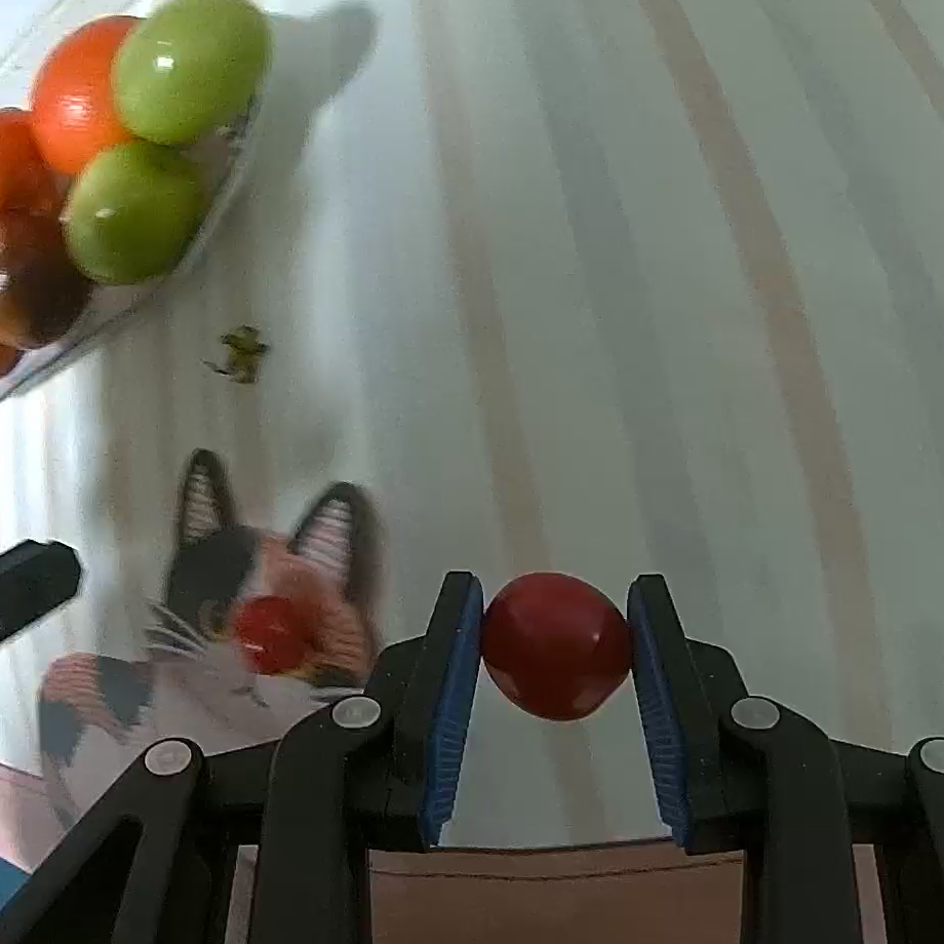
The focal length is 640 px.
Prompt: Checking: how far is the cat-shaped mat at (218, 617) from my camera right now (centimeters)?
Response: ~20.4 cm.

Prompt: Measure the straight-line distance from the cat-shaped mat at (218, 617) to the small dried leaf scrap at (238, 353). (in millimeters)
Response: ~98 mm.

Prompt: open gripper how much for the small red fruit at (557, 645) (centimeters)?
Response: ~2.9 cm.

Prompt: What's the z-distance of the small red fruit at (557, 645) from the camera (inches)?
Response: ~4.4 in.

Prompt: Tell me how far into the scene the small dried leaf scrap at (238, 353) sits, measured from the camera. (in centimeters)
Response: ~21.1 cm.

